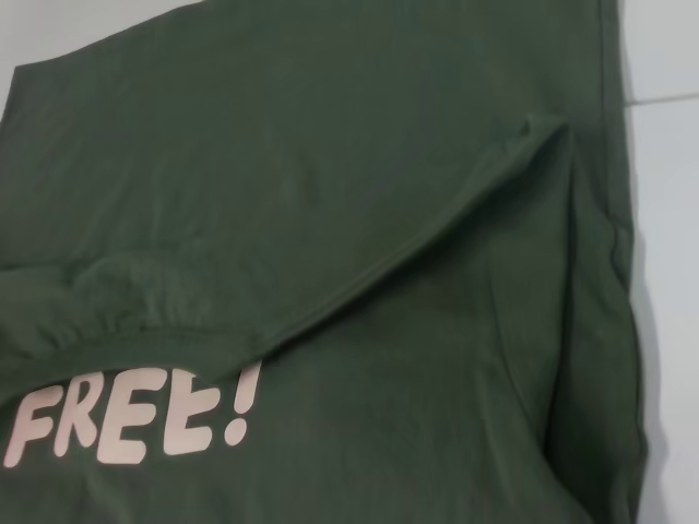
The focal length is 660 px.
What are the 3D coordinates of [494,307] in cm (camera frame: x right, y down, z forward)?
(6.2, 1.9, 29.8)

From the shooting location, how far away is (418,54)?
0.404 meters

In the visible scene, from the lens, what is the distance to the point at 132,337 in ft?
1.292

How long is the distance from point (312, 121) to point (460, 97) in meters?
0.098

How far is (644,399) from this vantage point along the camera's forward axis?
259 millimetres

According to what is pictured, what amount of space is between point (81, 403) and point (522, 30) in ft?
1.076

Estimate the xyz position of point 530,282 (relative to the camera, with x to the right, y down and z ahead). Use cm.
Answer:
(7.8, 0.8, 29.6)

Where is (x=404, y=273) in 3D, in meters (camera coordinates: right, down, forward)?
(0.024, 0.005, 0.329)

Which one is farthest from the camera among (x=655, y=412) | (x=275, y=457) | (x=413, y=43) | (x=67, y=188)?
(x=67, y=188)

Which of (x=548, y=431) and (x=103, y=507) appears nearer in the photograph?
(x=548, y=431)

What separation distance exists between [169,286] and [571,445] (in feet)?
0.825

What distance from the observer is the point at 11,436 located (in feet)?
1.314

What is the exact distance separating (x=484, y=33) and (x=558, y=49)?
0.050 m

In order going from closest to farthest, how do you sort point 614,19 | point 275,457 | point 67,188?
point 275,457 → point 614,19 → point 67,188

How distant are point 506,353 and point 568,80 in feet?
0.499

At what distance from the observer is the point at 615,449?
9.85 inches

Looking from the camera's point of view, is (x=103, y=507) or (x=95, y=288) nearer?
(x=103, y=507)

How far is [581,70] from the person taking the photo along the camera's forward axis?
344 millimetres

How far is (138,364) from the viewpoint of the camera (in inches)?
14.95

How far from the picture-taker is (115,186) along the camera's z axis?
1.574ft

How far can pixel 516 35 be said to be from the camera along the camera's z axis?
0.375m

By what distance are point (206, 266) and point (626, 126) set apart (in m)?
0.242

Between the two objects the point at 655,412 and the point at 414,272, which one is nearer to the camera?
the point at 655,412
